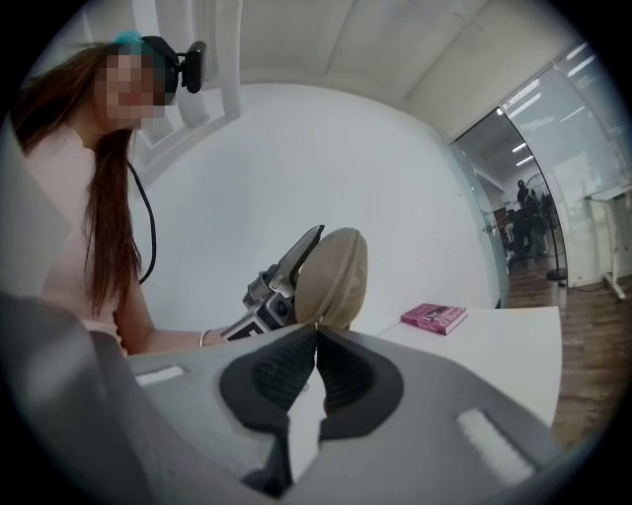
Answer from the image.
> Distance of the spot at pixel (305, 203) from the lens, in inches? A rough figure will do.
Estimated at 24 in.
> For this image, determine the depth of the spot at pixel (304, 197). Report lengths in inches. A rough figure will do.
The camera is 24 in from the spot at pixel (304, 197).
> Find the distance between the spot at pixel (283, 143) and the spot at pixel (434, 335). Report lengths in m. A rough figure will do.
Roughly 1.06 m.
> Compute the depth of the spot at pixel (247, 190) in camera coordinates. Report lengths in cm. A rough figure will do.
It's about 54 cm away.
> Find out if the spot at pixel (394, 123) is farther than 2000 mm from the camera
no
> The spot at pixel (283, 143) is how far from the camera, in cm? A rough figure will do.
I'd estimate 64 cm.
